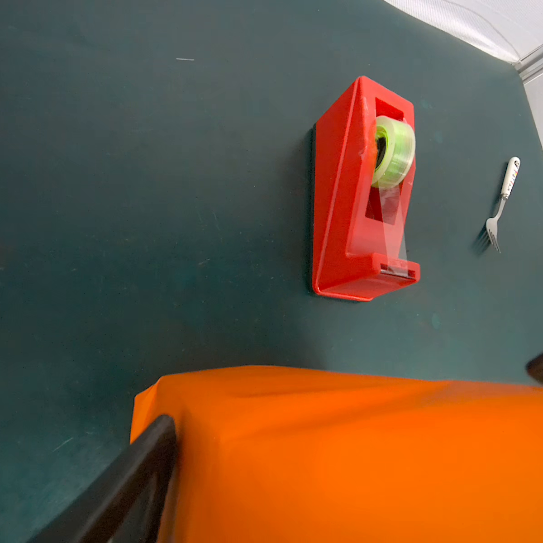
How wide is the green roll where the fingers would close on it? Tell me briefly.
Roughly 1.0 inches.

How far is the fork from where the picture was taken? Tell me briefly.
About 17.1 inches from the camera.

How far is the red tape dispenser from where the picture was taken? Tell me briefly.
The depth is 8.6 inches.

